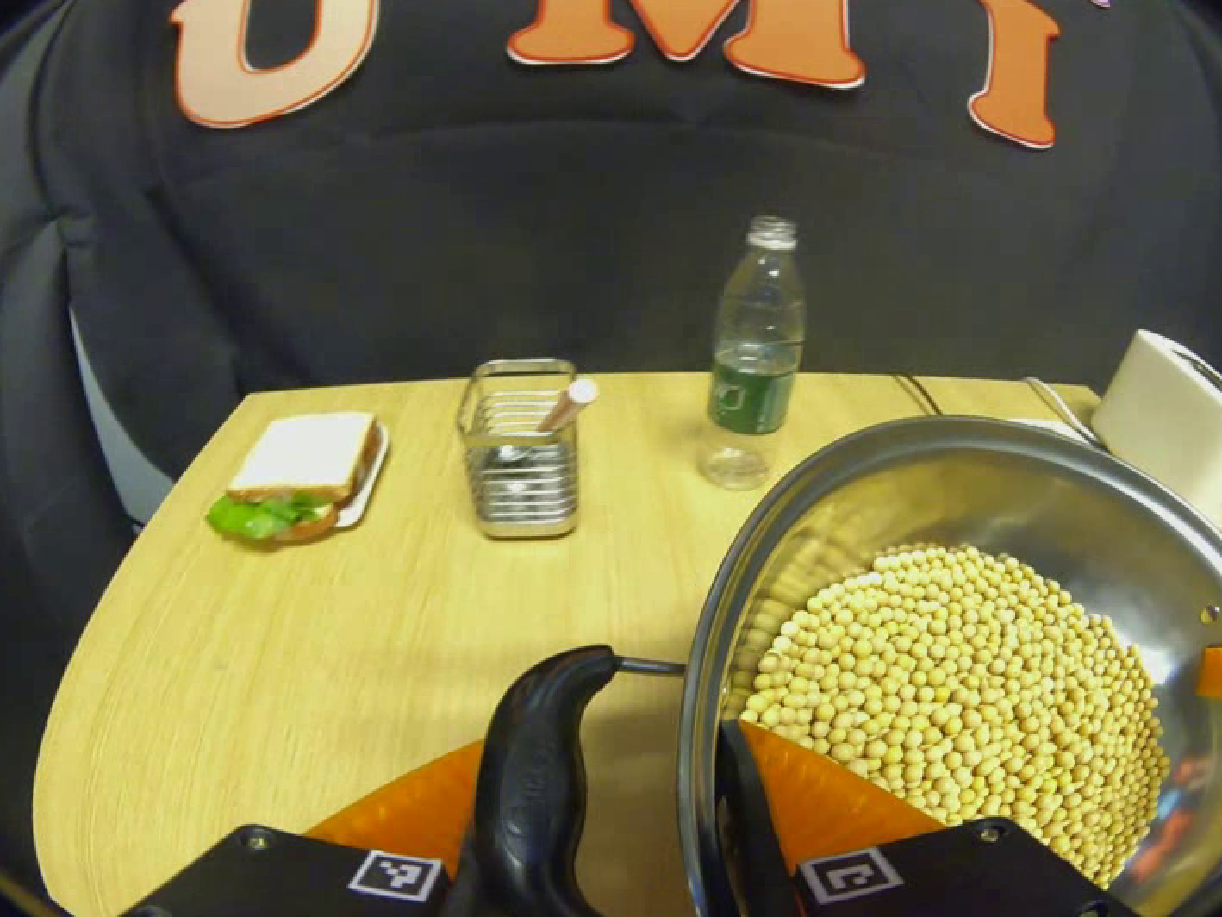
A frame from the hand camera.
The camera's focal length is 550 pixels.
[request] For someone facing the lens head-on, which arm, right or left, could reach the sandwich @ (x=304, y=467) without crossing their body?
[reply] right
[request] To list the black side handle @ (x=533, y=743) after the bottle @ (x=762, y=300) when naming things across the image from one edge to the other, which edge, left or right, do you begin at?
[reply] right
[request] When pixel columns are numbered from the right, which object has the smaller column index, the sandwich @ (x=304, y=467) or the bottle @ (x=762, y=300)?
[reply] the bottle
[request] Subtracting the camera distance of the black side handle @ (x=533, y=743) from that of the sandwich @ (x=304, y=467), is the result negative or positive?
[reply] positive
